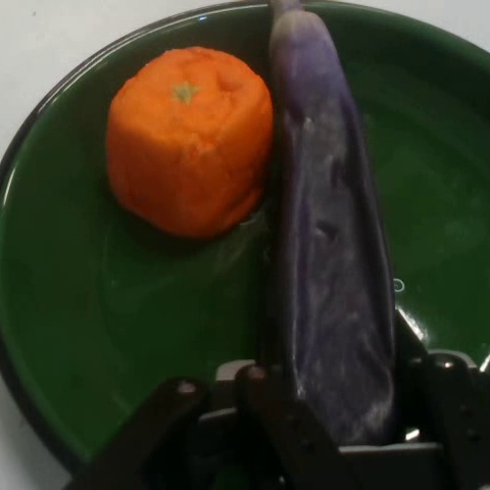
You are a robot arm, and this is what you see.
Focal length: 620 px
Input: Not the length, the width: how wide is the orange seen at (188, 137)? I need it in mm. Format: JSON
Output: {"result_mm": 61}
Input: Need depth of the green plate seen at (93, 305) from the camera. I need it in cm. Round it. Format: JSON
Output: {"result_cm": 23}
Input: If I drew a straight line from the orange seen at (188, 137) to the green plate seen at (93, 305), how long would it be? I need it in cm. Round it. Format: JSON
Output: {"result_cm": 7}
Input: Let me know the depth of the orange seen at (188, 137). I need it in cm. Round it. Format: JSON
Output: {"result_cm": 21}
